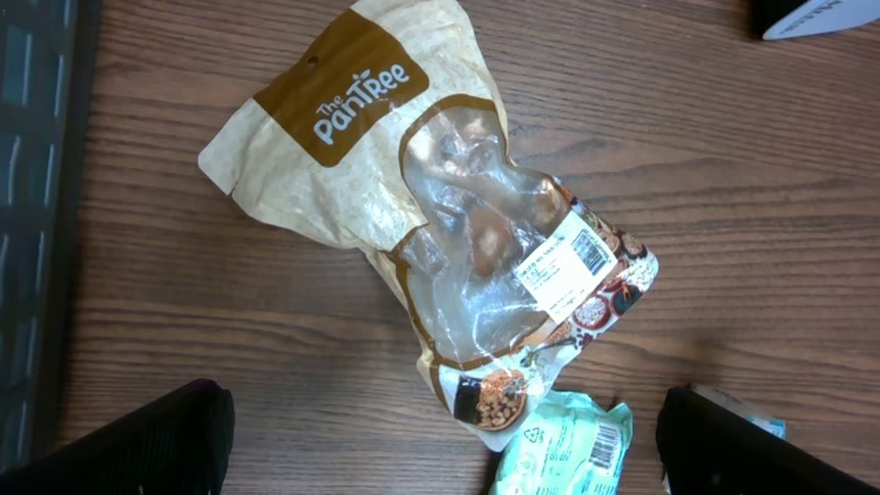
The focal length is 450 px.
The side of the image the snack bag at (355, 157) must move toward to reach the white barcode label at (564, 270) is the right.
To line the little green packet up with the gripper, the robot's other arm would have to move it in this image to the left.
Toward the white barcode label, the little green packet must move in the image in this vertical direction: up.
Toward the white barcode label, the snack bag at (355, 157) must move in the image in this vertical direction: down.
